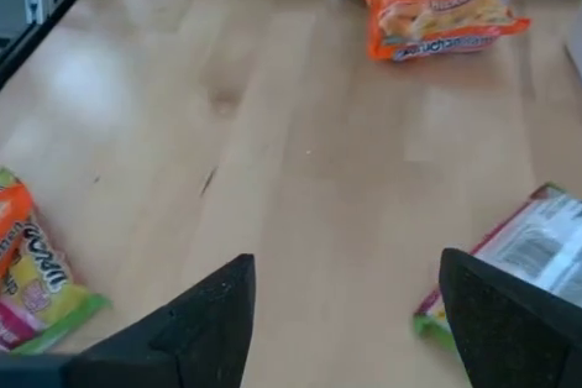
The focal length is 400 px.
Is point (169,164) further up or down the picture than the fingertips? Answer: up
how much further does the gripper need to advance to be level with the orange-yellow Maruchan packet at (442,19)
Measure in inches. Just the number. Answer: 11.4
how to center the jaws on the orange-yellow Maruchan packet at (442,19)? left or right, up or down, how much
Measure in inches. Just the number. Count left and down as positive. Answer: (-4.3, -3.5)
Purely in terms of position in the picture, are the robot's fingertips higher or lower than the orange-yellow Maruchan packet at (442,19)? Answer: lower
